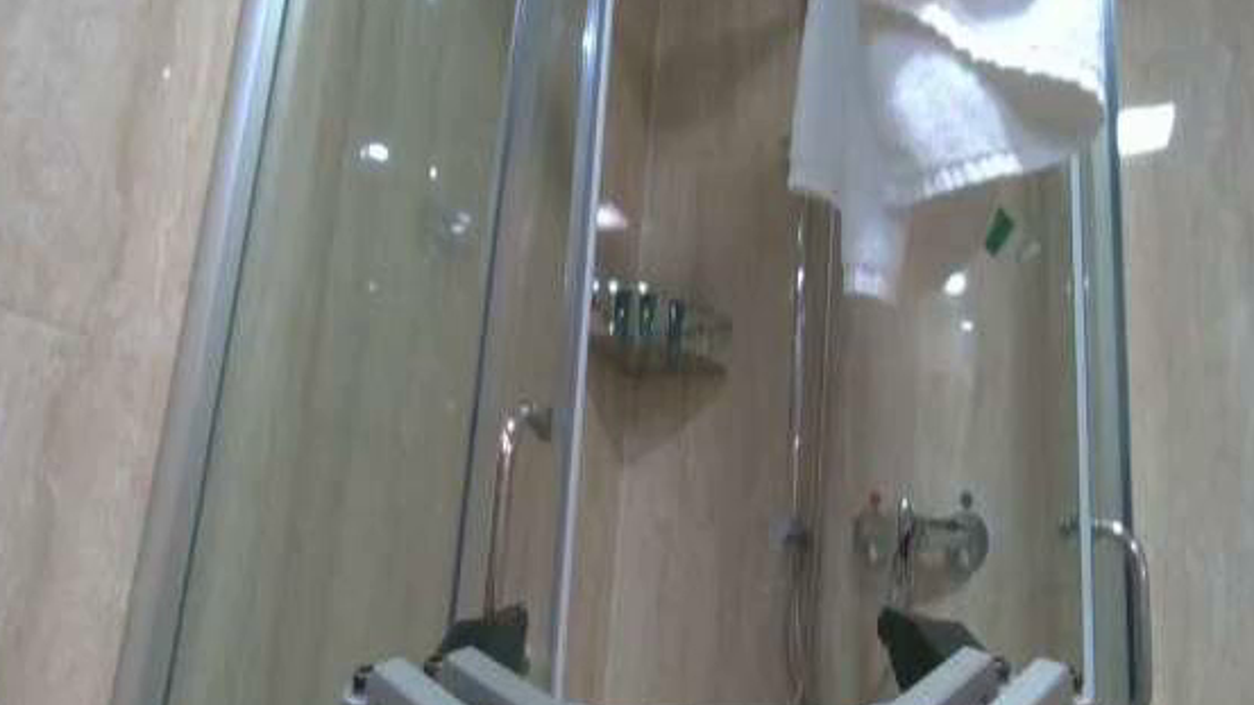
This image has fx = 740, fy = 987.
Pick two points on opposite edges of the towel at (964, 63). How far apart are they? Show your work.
Physical size: about 24.0 cm
Edges: (801, 63), (1100, 63)
Apparent size = 1100 - 801 = 299 px
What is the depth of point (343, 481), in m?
0.64
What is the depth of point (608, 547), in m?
1.43
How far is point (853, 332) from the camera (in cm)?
131.3
